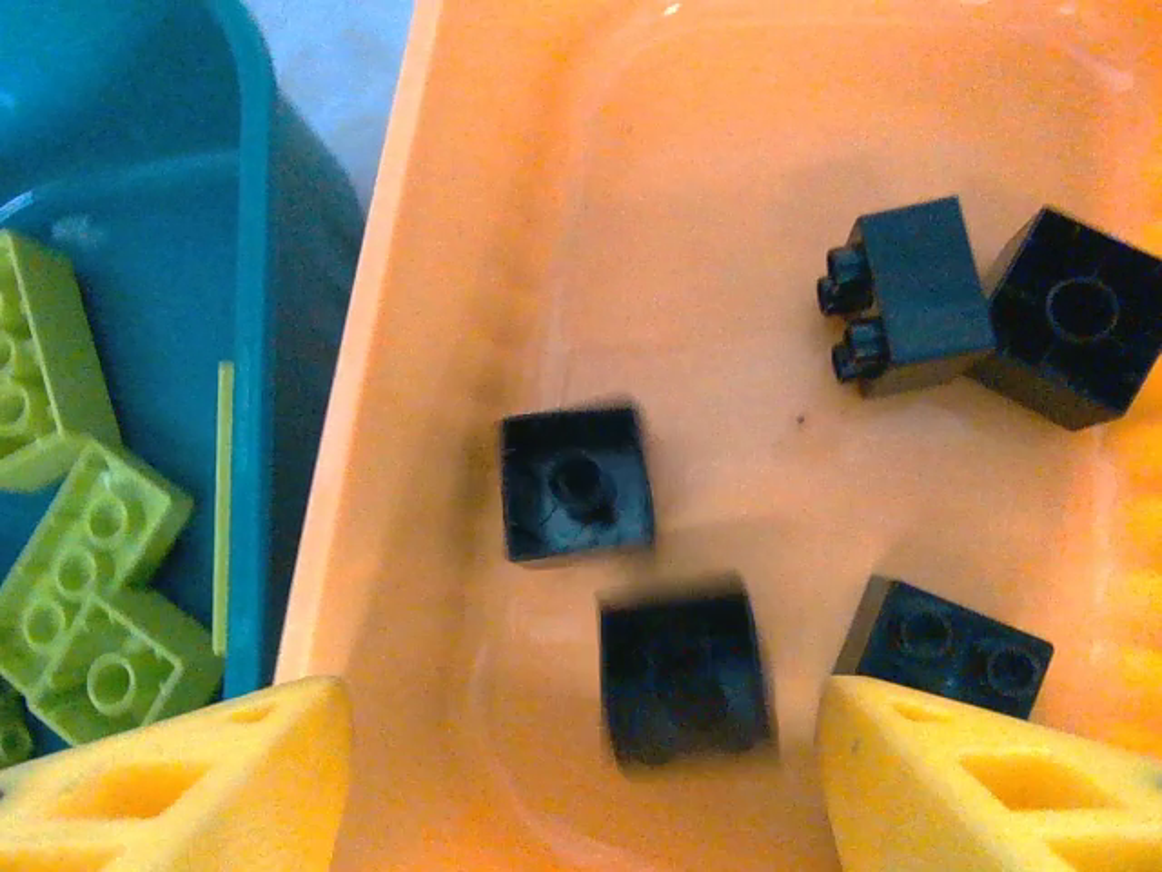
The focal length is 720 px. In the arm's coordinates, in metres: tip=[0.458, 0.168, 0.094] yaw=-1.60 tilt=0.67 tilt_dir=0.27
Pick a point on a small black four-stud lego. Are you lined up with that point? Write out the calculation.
Small black four-stud lego: pixel (917, 640)
Going straight down, the gripper lands at: (634, 673)
Error right in the picture ≈ 0.053 m
Error up in the picture ≈ 0.005 m
Picture right, in the arm's axes = (cos(yaw), sin(yaw)) = (cos(-1.60), sin(-1.60)) = (-0.029, -1.000)
Picture up, in the arm's axes = (-sin(yaw), cos(yaw)) = (1.000, -0.029)
Move = error right * picture right + error up * picture up = 0.053 * (-0.029, -1.000) + 0.005 * (1.000, -0.029) = (0.003, -0.053) m
Target = tip + move = (0.458, 0.168) + (0.003, -0.053) = (0.461, 0.115) m
Length of the move = sqrt(0.003^2 + (-0.053)^2) = 0.053 m
Lined up (within 0.02 m)? 0.053 >= 0.02, so no
